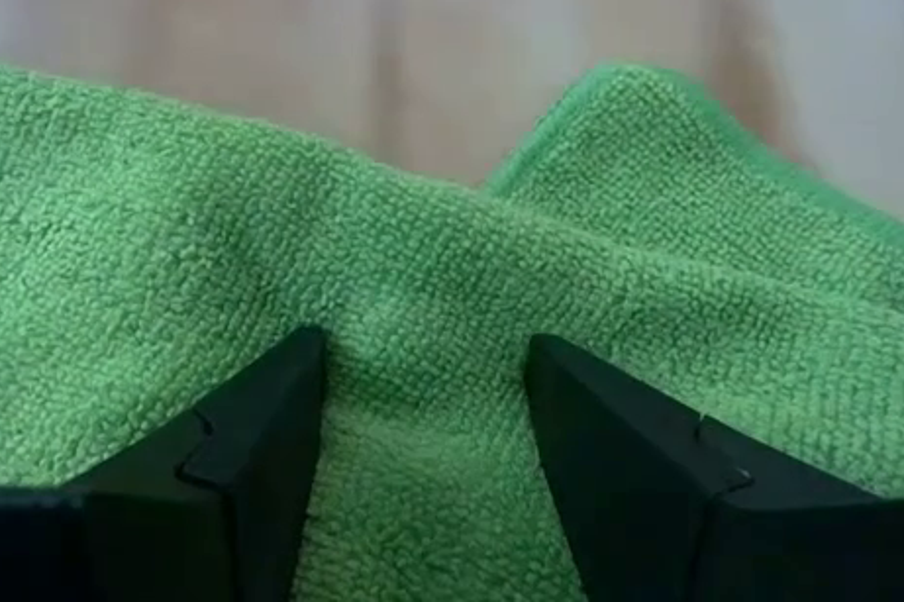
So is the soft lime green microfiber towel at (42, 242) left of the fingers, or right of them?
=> left
